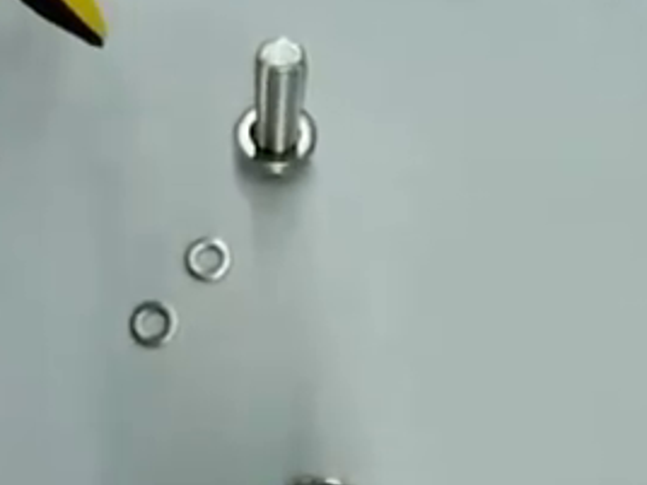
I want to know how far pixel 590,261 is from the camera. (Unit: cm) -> 23.5 centimeters
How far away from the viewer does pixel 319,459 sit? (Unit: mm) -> 185 millimeters
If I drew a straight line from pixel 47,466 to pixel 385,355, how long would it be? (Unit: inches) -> 5.8 inches
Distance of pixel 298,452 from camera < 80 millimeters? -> no
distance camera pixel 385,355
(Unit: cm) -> 20.5 centimeters
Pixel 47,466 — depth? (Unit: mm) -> 170 millimeters
